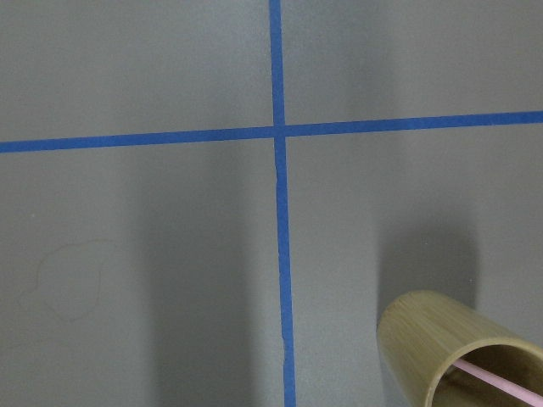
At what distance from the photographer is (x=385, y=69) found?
33.7 centimetres

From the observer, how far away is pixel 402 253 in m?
0.337

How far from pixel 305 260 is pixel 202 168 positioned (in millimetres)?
123

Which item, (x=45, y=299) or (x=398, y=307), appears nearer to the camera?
(x=398, y=307)

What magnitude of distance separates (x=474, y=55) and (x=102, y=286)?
0.384 meters

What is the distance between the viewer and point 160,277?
0.352 m

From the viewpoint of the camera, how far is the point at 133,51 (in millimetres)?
352

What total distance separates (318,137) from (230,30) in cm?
12.2

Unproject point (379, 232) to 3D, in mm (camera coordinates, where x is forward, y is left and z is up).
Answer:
(339, -93, -26)

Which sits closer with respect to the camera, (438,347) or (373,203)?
(438,347)

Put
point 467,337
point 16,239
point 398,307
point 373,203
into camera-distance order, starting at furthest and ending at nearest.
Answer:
point 16,239, point 373,203, point 398,307, point 467,337

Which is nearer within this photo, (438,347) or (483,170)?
(438,347)

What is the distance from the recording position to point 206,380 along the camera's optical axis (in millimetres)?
350

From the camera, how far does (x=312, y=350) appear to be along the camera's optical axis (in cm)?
34.3

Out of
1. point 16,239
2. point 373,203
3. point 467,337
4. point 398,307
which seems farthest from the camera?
point 16,239

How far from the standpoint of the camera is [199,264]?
350 mm

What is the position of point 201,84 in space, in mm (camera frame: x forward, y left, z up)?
(348, 63, 105)

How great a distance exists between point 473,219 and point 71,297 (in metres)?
0.363

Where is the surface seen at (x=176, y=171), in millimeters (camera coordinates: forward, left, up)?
(350, 86, 27)

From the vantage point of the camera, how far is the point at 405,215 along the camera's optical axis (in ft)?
1.106

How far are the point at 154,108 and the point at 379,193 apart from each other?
21.2cm

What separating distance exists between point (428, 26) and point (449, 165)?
0.394ft

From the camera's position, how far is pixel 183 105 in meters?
0.349
